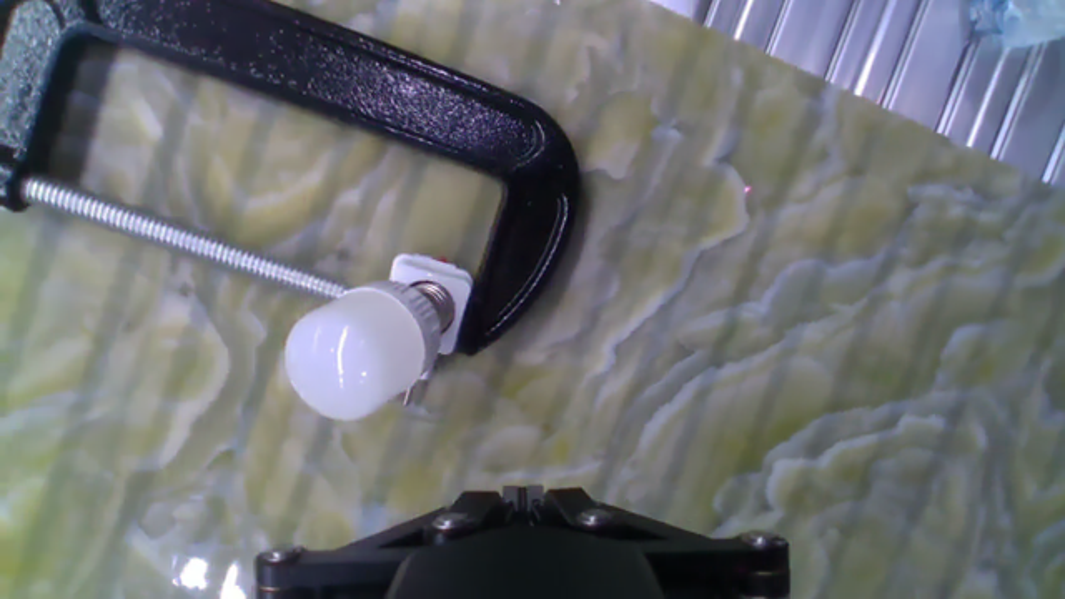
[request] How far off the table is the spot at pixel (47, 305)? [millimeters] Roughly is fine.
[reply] About 0 mm.
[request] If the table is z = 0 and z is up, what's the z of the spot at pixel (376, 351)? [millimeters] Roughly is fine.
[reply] About 112 mm.
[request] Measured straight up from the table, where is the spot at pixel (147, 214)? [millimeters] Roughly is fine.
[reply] About 18 mm.
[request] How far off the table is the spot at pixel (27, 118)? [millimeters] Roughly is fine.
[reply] About 19 mm.
